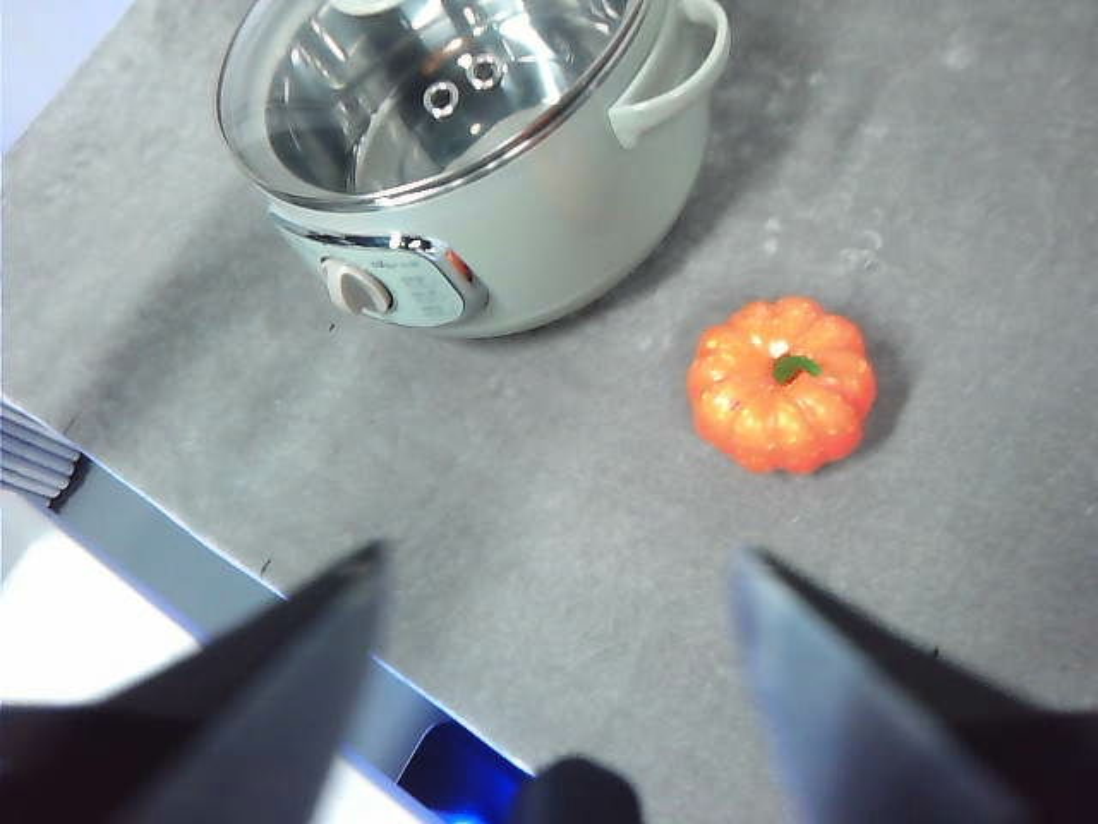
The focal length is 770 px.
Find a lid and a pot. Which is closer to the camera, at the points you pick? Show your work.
Lid: pixel (355, 103), depth ≈ 48.5 cm
Pot: pixel (470, 163), depth ≈ 32.6 cm
Compare the depths: 32.6 < 48.5
Closer to the camera: pot
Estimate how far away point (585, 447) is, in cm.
41.1
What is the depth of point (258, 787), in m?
0.08
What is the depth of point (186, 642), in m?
0.44
